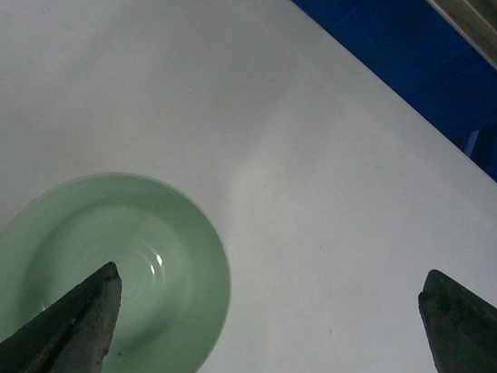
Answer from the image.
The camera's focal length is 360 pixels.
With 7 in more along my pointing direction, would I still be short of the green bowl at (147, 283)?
No

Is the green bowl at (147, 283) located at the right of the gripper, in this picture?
No

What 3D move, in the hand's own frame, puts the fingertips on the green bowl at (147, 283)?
Left by 2.6 in, then down by 3.5 in, then forward by 3.6 in

